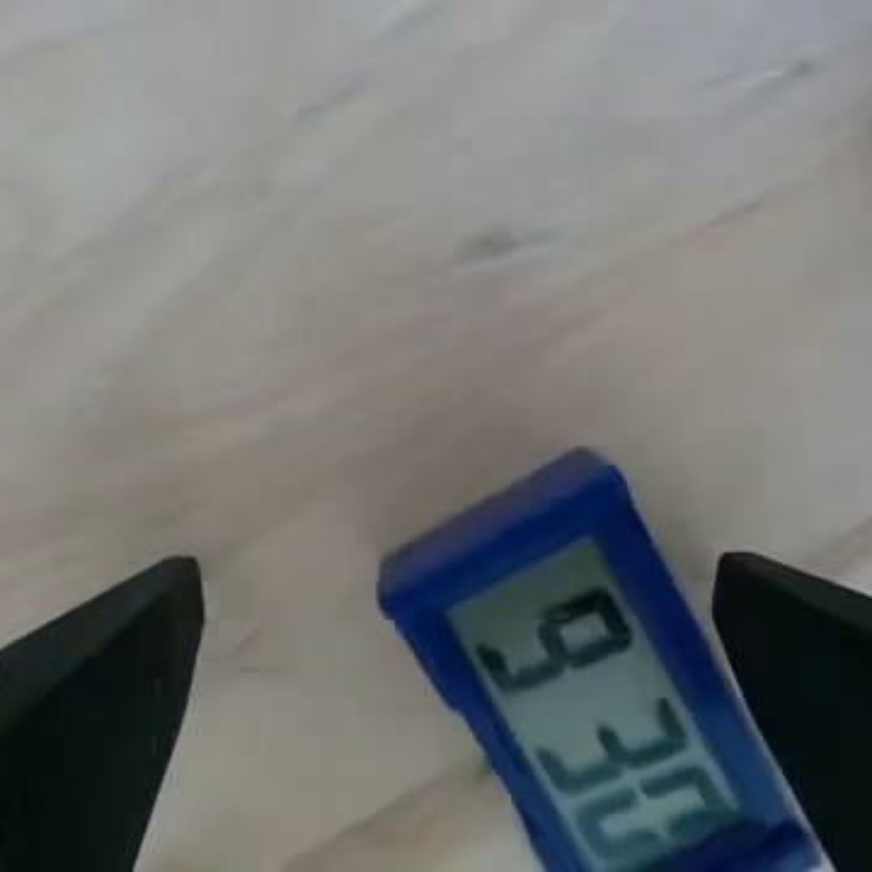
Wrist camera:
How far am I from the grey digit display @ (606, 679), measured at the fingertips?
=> My estimate: 1.0 in.
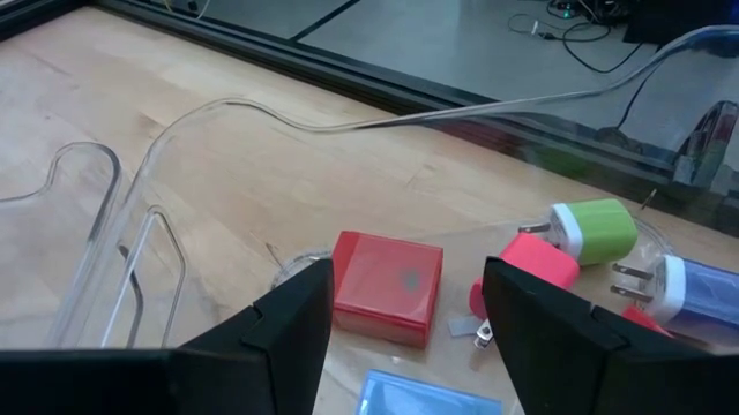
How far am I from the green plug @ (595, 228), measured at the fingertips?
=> My estimate: 4.6 in.
